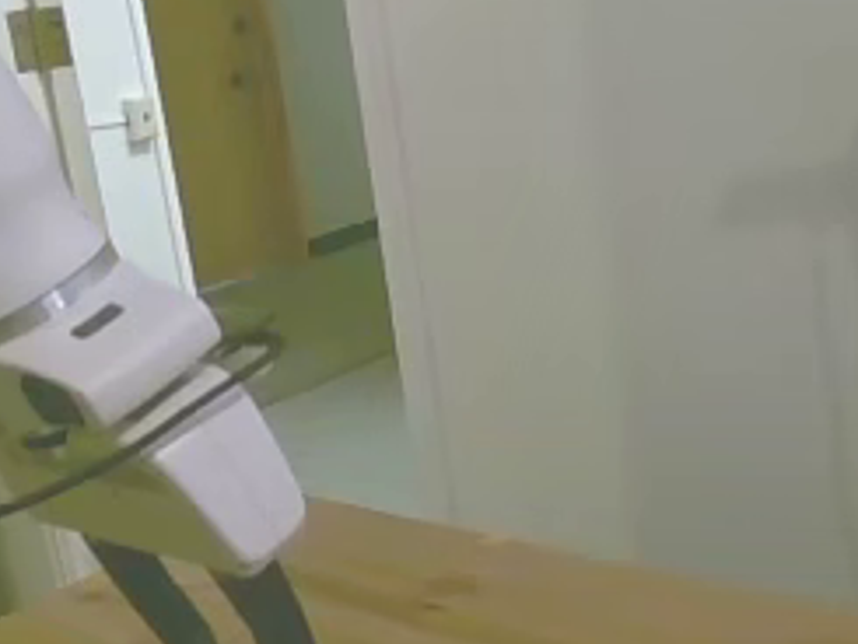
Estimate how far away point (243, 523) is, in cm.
54.2
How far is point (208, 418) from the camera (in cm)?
53.8
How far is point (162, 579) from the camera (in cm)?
67.8
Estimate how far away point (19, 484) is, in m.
0.667
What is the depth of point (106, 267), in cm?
56.6
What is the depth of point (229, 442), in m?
0.541
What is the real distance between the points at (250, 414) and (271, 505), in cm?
3.8
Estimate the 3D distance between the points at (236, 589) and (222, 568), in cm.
1.2
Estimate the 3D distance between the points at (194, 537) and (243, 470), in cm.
4.3
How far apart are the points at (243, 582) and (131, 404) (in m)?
0.110
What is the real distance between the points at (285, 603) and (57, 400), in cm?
14.4
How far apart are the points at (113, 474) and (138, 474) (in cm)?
2.1
